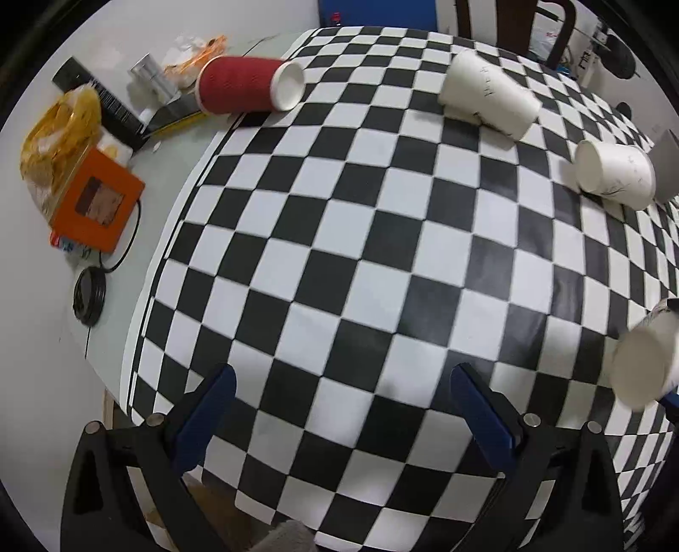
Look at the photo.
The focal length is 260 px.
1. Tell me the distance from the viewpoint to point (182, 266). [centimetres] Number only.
22.5
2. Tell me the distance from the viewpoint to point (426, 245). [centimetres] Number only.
18.7
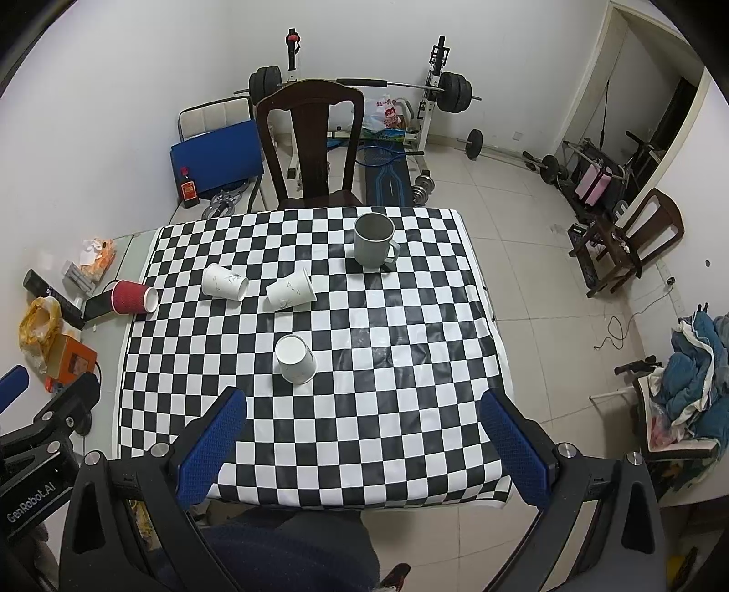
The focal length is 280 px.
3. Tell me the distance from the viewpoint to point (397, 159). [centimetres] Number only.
176.7
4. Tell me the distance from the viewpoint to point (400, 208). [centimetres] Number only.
74.3
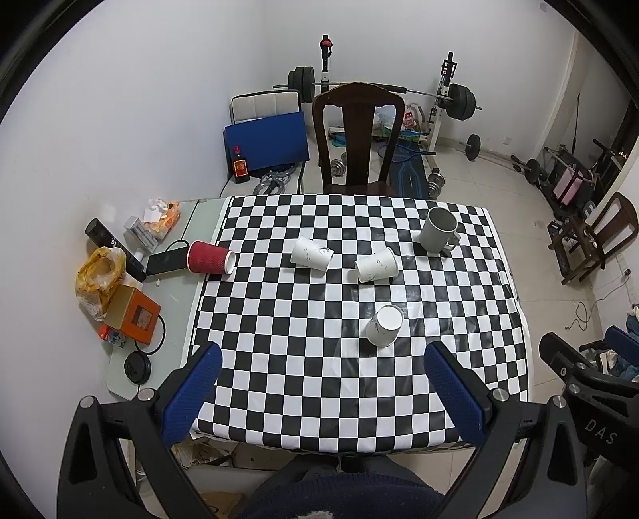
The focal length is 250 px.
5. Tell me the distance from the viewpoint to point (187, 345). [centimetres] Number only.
52.4
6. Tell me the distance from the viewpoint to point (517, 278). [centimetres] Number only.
138.2
